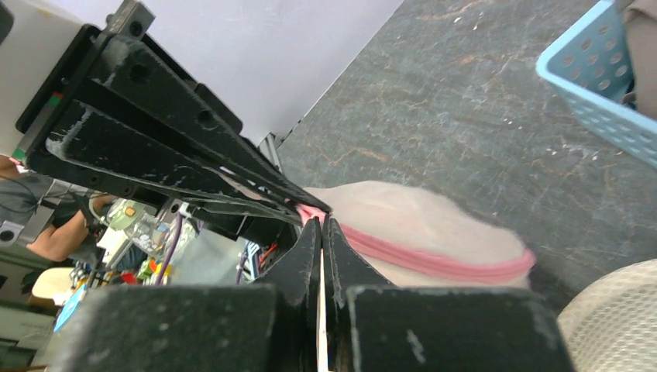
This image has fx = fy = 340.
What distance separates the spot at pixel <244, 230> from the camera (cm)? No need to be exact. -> 50 centimeters
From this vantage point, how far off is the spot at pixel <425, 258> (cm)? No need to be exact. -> 16 centimeters
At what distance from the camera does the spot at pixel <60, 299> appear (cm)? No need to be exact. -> 337 centimeters
